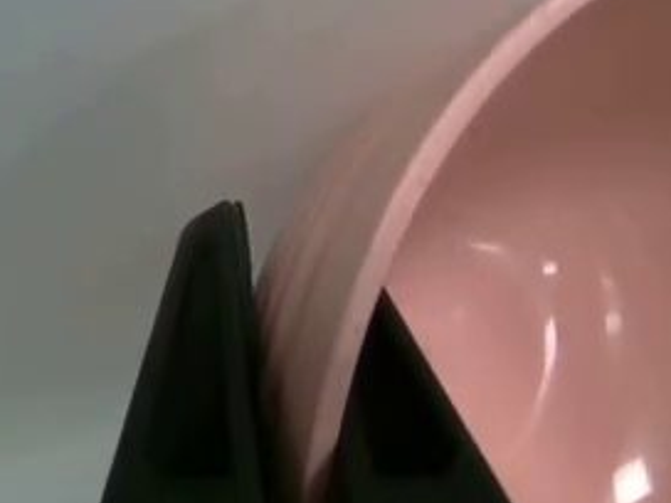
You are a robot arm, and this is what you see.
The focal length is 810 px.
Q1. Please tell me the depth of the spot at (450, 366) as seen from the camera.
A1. 178 millimeters.

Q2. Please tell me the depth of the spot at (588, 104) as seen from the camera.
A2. 157 millimeters.

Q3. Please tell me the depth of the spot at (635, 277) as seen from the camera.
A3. 187 millimeters.

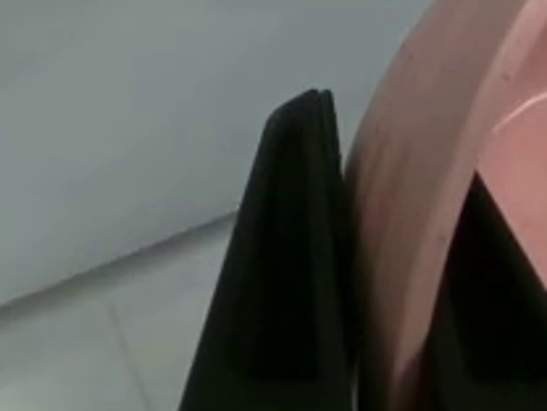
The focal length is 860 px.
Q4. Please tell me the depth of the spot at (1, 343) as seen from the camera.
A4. 653 millimeters.

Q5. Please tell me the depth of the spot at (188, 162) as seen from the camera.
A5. 468 millimeters.

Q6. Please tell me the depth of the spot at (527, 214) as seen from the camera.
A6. 170 millimeters.

